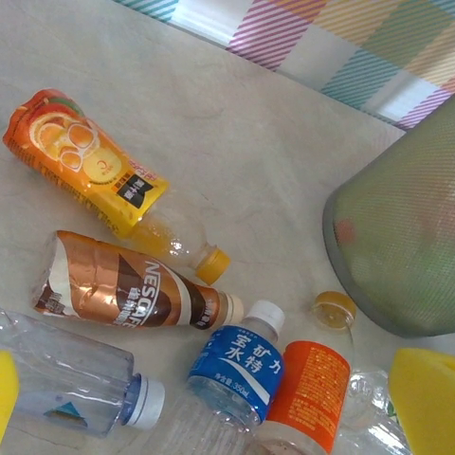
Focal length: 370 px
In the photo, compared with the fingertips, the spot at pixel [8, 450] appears lower.
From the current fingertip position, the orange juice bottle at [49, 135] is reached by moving 11.2 centimeters left, 1.4 centimeters up and 21.2 centimeters forward.
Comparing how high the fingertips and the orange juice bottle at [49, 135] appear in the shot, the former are lower.
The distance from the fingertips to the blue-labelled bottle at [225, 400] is 18.0 centimeters.
